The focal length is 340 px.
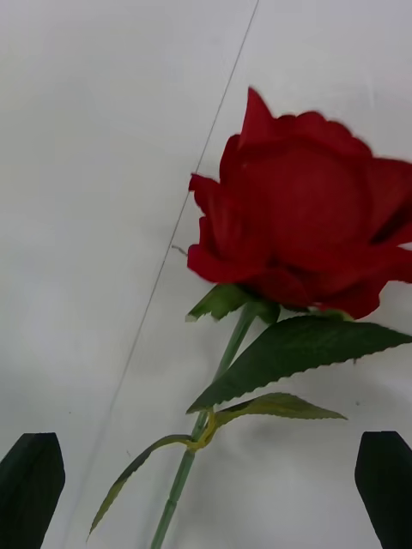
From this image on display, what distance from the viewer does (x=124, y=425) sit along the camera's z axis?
19.8 centimetres

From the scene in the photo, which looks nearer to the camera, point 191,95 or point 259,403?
point 259,403

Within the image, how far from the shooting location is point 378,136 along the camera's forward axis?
0.482 feet

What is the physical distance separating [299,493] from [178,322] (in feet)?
0.333

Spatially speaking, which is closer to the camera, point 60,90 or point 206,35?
point 206,35

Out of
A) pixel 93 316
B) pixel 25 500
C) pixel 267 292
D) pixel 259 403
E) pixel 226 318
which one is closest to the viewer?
pixel 25 500

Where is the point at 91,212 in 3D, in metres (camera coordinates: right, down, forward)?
(-0.068, -0.039, 0.208)

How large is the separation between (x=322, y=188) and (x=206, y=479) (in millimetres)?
160

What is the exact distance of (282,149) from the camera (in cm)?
9.9

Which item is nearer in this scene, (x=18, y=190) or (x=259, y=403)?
(x=259, y=403)

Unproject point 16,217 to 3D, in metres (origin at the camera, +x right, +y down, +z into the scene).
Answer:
(-0.129, -0.041, 0.235)

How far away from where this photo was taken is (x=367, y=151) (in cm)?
10.1

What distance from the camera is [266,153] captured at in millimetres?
101

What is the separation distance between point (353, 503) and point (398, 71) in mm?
191

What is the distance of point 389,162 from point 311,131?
24 mm

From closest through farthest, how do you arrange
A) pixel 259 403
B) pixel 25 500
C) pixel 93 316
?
pixel 25 500, pixel 259 403, pixel 93 316

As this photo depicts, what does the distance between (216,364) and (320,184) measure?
111 millimetres

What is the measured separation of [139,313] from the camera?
0.194 m

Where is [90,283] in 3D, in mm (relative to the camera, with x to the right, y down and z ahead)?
(-69, 5, 208)

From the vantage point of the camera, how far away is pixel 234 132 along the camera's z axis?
0.172 meters

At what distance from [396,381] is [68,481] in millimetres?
203

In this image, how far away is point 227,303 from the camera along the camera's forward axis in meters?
0.114

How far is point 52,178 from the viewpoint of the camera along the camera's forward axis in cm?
22.2
